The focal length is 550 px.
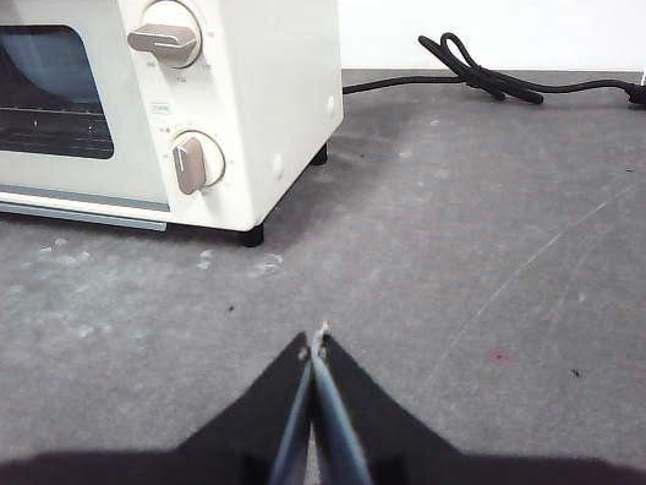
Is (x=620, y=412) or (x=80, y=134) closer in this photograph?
(x=620, y=412)

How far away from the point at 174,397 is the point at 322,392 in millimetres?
199

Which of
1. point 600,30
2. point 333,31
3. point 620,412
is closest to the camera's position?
point 620,412

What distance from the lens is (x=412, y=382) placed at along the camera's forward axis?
0.282 m

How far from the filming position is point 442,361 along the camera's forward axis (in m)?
0.294

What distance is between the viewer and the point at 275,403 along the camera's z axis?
9.3cm

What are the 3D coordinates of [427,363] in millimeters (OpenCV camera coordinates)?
(55, 64, 293)

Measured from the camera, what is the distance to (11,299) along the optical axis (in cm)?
36.4

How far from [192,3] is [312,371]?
0.244 meters

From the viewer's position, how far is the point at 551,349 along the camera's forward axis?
11.68 inches

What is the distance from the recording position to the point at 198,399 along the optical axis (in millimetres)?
281

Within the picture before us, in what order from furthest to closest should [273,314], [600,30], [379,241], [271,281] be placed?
[600,30] > [379,241] > [271,281] > [273,314]

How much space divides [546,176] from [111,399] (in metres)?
0.369

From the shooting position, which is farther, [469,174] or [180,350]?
[469,174]

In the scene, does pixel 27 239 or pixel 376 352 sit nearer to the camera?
pixel 376 352

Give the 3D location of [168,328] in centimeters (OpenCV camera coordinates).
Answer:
(-9.3, 5.2, 32.9)

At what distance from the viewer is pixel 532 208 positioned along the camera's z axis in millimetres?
420

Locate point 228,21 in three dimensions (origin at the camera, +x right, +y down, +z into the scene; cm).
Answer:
(-5.1, -11.9, 29.7)

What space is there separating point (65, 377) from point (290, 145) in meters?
0.211

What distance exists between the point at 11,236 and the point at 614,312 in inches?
16.86

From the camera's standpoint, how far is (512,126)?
1.824 ft

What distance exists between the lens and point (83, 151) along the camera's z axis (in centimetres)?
37.8

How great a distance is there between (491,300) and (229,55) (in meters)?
0.208
